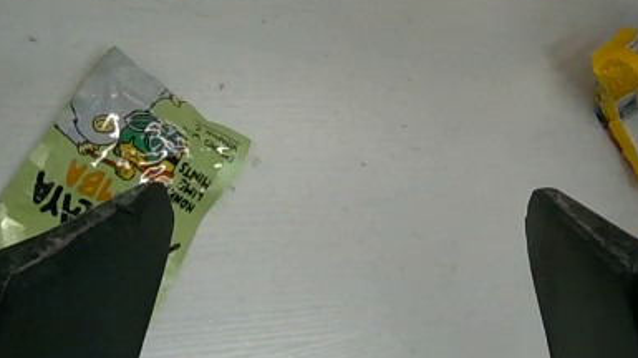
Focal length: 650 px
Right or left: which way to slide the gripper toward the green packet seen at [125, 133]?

Left.

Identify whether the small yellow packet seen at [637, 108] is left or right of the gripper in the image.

Right.

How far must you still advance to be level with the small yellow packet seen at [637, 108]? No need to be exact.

9 inches.

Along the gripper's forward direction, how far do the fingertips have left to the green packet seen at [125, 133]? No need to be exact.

5 inches.

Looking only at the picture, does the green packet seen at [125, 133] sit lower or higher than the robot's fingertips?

Higher.

